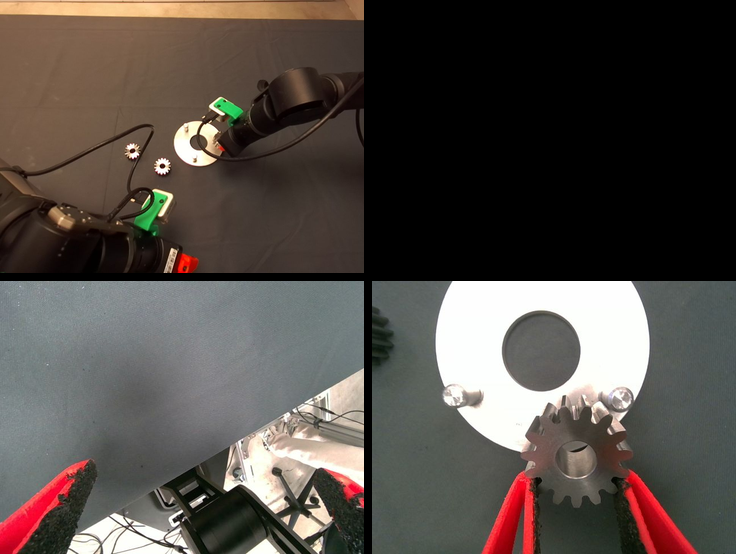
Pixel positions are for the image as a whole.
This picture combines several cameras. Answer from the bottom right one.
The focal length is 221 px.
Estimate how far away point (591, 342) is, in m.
0.138
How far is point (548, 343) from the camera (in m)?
0.143
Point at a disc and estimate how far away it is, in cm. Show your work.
Position in the image: (542, 315)
Edge pixels: (438, 366), (646, 366)
Apparent size = 646 - 438 = 208 px
Real size ~ 13.5 cm
Distance from the camera = focal length * real size / apparent size = 221 * 13.5 / 208 = 14.3 cm
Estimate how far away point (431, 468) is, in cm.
16.2
